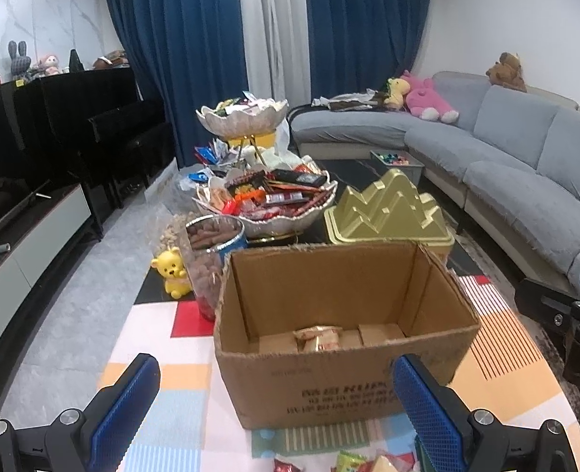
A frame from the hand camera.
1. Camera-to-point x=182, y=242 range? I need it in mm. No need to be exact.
approx. 402 mm
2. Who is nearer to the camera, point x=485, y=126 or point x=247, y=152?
point x=247, y=152
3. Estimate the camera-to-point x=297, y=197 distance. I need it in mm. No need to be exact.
approx. 523 mm
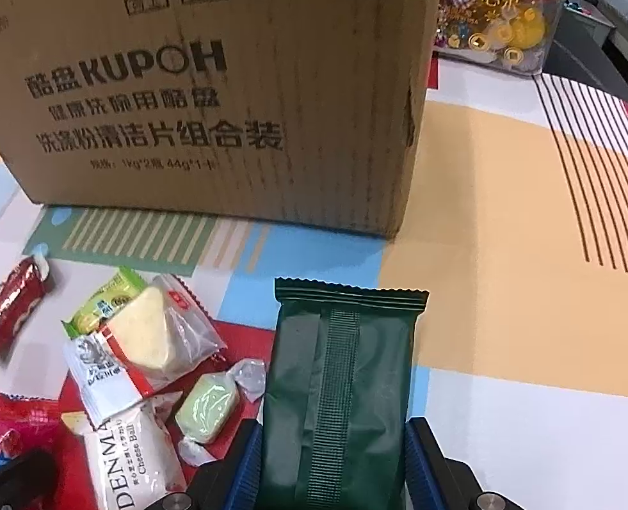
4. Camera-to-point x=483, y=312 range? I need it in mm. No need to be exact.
approx. 156 mm
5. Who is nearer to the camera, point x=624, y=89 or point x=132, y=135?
point x=132, y=135
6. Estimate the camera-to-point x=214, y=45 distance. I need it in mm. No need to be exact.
approx. 113 mm
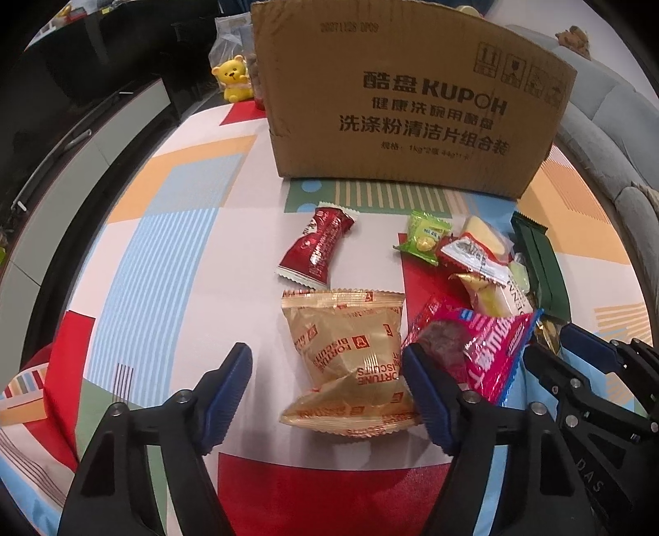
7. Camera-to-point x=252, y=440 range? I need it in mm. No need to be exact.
approx. 114 mm
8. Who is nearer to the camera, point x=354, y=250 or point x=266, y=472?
point x=266, y=472
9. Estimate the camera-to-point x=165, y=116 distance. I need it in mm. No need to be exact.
approx. 1086 mm
